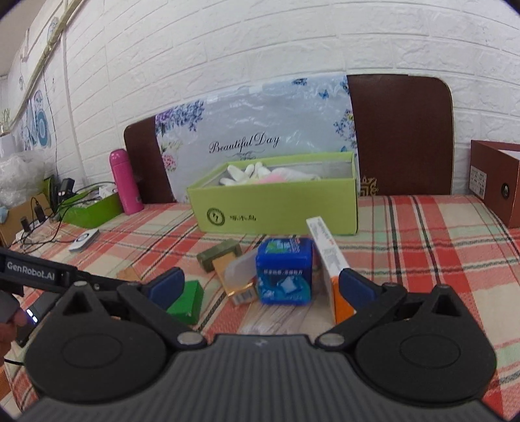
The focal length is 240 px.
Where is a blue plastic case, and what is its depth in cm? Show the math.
Pixel: (284, 261)
Opposite edges: (256, 271), (311, 271)
Apparent size = 311 - 256 = 55 px
Actual size ≈ 5.3 cm
Distance from the camera = focal length · actual size / apparent size = 240 · 5.3 / 55 = 23.1 cm
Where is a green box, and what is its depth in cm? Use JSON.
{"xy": [273, 208], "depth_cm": 36.3}
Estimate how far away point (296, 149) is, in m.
0.477
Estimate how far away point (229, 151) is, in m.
0.535
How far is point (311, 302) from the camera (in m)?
0.243
